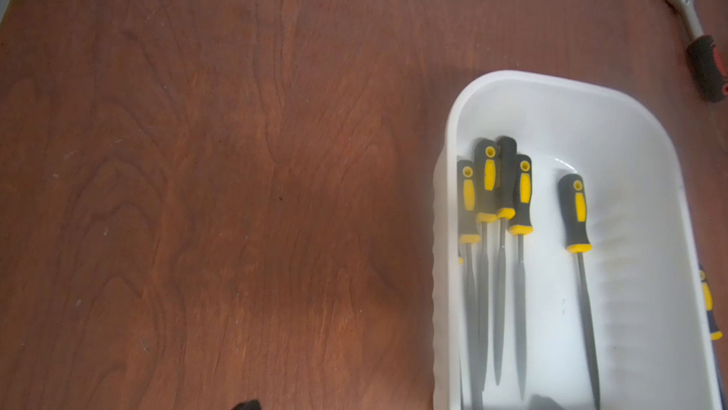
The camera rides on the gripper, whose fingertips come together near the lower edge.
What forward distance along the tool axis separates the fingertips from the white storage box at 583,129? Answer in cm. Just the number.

19.1

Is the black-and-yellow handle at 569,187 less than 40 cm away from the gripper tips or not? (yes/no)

yes

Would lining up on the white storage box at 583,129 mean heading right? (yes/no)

yes

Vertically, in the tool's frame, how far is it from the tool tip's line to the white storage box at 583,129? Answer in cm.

5.8 up

